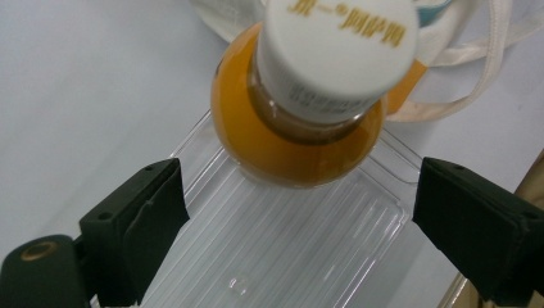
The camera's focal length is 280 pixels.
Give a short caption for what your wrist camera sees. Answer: White-capped orange bottle between black gripper fingers
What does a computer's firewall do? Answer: It monitors network traffic and blocks connections that its rules don't allow.
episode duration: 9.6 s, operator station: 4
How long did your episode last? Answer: The episode lasted 9.6 seconds.
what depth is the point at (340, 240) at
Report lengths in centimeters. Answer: 21.4 centimetres
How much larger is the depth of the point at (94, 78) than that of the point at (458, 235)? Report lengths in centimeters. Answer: 13.4 centimetres
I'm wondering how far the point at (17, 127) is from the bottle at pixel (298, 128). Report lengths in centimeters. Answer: 23.5 centimetres
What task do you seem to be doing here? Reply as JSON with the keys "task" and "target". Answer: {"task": "picking up or placing an item", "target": "orange bottle with a white cap"}
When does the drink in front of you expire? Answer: Can't tell from the photo.
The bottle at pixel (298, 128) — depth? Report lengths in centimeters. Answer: 6.8 centimetres
